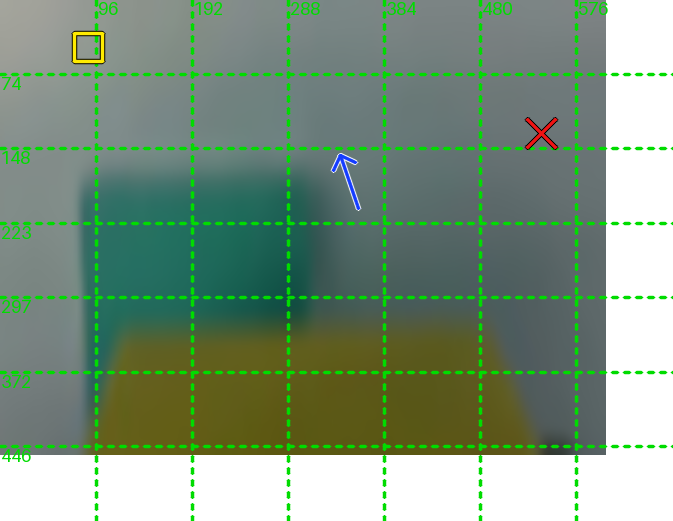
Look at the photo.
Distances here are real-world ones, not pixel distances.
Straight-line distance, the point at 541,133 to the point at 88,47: 93 mm.
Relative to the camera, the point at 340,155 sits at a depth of 240 mm.
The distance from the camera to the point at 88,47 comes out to 231 mm.
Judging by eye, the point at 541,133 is 243 mm from the camera.
